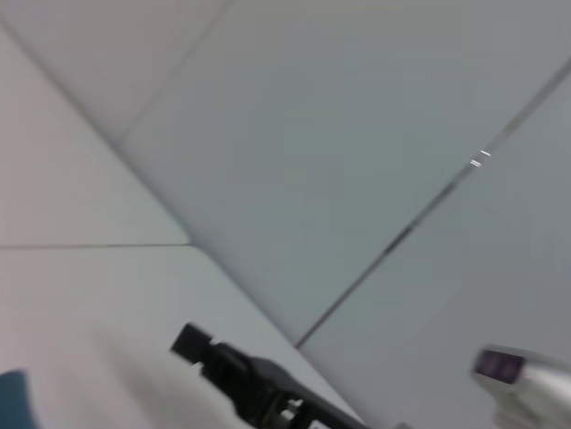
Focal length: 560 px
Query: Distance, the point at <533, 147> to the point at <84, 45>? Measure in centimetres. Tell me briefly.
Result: Between the point at <533, 147> and the point at <84, 45>, the distance is 63 centimetres.
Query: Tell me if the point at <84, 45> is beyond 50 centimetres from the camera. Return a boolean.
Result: true
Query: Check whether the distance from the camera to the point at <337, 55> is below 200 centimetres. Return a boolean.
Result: true
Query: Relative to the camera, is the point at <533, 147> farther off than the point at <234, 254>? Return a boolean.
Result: false
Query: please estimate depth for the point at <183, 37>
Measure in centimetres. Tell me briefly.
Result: The z-distance from the camera to the point at <183, 37> is 78 centimetres.
